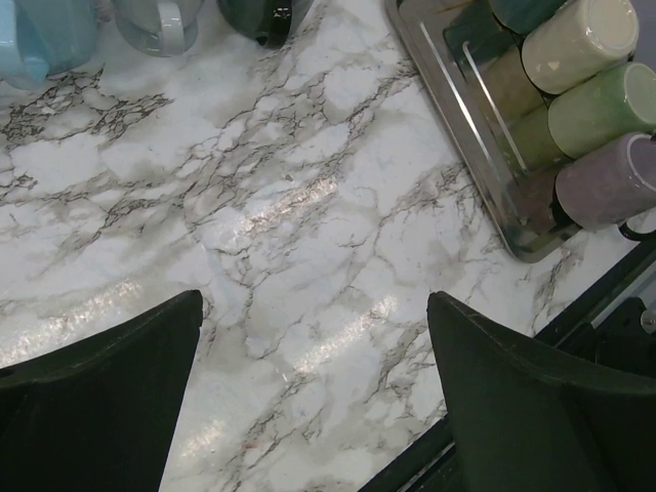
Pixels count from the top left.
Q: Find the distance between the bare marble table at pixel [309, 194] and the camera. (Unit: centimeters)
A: 37.4 cm
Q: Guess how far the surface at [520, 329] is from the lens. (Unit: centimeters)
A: 44.3 cm
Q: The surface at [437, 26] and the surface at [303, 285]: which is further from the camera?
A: the surface at [437, 26]
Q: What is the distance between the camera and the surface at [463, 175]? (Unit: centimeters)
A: 44.4 cm
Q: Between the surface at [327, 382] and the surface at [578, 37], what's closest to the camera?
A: the surface at [327, 382]
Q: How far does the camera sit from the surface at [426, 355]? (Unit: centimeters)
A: 39.6 cm
